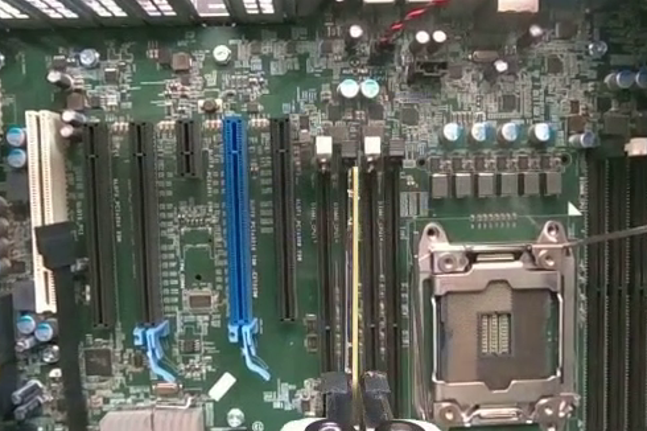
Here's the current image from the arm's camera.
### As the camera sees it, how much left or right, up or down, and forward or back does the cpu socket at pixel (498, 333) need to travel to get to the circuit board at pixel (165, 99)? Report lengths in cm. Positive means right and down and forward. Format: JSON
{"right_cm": -15.2, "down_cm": -10.7, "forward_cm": -1.0}

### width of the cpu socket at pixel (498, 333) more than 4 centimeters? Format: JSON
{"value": true}

